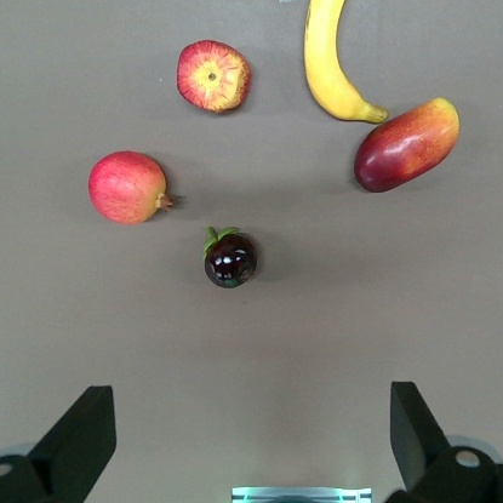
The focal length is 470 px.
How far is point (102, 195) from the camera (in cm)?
46.8
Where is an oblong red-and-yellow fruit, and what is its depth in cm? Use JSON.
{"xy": [406, 146], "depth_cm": 46.4}
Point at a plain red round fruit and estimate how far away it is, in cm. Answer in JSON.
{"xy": [127, 187], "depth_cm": 46.9}
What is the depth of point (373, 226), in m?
0.544
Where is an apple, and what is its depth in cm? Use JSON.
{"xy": [213, 75], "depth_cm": 44.3}
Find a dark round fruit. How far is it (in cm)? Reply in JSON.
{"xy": [229, 259], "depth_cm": 50.4}
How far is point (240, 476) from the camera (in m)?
0.652
